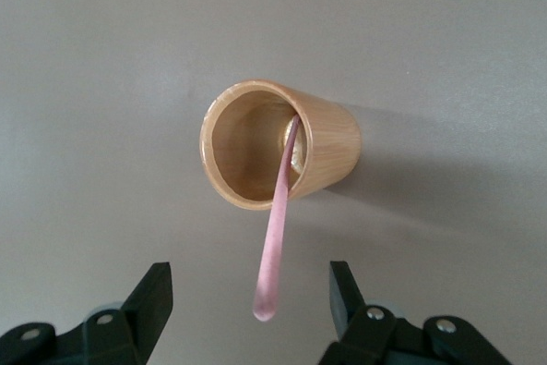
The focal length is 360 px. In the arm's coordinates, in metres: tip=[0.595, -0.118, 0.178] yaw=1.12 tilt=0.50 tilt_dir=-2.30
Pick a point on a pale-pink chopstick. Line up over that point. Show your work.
Pale-pink chopstick: at (267, 282)
Where the gripper would land: (351, 211)
Error right in the image ≈ 0.010 m (measured in the arm's xy plane; from this camera angle, the point appears left of the landing spot)
Error up in the image ≈ -0.001 m
Image right, in the arm's axes = (cos(yaw), sin(yaw)) = (cos(1.12), sin(1.12)) = (0.436, 0.900)
Image up, in the arm's axes = (-sin(yaw), cos(yaw)) = (-0.900, 0.436)
Move = error right * image right + error up * image up = 0.010 * (0.436, 0.900) + (-0.001) * (-0.900, 0.436) = (0.005, 0.009) m
New position = tip + move = (0.595, -0.118) + (0.005, 0.009) = (0.600, -0.109) m
Distance to move = sqrt(0.005^2 + 0.009^2) = 0.010 m
Lined up before the move (within 0.02 m)? 0.010 < 0.02, so yes
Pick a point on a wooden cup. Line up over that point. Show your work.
Wooden cup: at (247, 122)
Where the gripper would land: (351, 211)
Error right in the image ≈ -0.064 m
Error up in the image ≈ 0.080 m
Image right, in the arm's axes = (cos(yaw), sin(yaw)) = (cos(1.12), sin(1.12)) = (0.436, 0.900)
Image up, in the arm's axes = (-sin(yaw), cos(yaw)) = (-0.900, 0.436)
Move = error right * image right + error up * image up = -0.064 * (0.436, 0.900) + 0.080 * (-0.900, 0.436) = (-0.100, -0.023) m
New position = tip + move = (0.595, -0.118) + (-0.100, -0.023) = (0.495, -0.141) m
Distance to move = sqrt((-0.100)^2 + (-0.023)^2) = 0.103 m
Lined up before the move (within 0.02 m)? 0.103 >= 0.02, so no
